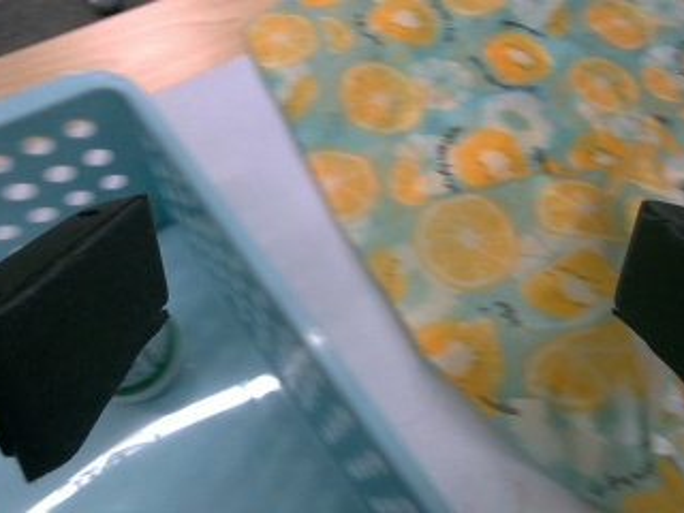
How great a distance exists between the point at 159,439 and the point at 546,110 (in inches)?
10.91

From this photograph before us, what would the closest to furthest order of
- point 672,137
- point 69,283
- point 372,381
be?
1. point 69,283
2. point 372,381
3. point 672,137

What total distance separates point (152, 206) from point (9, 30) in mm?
1296

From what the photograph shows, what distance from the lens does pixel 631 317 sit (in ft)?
0.28

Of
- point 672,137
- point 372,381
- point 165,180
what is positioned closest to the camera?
point 165,180

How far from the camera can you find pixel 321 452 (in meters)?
0.19

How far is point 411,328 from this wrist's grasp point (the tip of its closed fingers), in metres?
0.11

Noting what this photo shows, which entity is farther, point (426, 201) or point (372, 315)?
point (426, 201)

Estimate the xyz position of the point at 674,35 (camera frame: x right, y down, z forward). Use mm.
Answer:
(242, -161, 325)

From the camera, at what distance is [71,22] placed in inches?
46.60

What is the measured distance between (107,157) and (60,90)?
3.1cm

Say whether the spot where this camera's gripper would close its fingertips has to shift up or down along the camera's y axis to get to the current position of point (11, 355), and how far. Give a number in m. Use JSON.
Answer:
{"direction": "down", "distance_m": 0.017}

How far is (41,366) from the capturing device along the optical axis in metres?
0.06

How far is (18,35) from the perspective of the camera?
1.15 m

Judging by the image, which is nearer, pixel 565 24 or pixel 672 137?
pixel 672 137

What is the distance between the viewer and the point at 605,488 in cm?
18.4

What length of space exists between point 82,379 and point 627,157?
0.30 meters

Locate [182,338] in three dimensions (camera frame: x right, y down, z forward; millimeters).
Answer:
(-70, 36, 207)

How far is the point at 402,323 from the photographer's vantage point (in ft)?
0.71

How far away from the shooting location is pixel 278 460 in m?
0.19

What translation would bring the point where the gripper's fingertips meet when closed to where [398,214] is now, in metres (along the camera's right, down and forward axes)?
(0.021, -0.017, 0.131)

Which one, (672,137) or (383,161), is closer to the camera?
(383,161)

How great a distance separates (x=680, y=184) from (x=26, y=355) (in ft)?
1.00

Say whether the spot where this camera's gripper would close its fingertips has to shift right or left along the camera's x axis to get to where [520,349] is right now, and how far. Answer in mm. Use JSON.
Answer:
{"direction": "right", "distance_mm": 69}

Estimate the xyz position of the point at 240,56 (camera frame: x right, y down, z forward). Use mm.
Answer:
(-62, -123, 287)

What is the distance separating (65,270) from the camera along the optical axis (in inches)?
2.56

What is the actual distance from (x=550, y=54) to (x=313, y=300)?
0.778 feet
